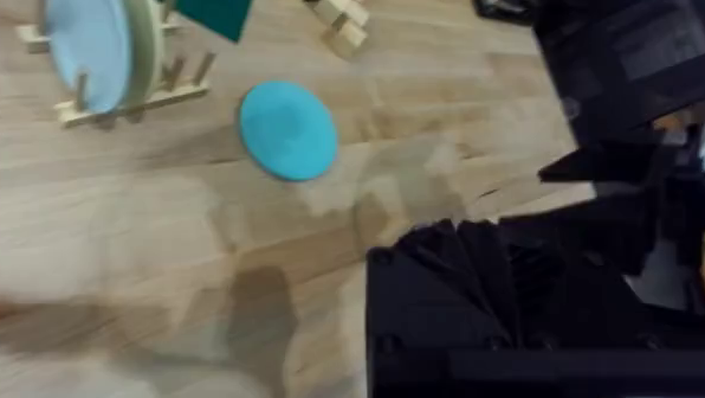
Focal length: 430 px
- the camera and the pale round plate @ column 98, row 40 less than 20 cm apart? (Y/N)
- N.
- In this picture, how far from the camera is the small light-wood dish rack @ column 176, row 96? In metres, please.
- I'd say 0.396 m.
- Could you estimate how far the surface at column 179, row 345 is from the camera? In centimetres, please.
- Maybe 35.0 cm.
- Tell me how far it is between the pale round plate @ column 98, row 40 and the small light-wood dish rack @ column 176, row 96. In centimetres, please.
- ~9.3 cm
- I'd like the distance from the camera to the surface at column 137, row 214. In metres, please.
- 0.361 m, roughly.
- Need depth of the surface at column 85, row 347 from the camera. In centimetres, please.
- Somewhere near 31.4 cm.
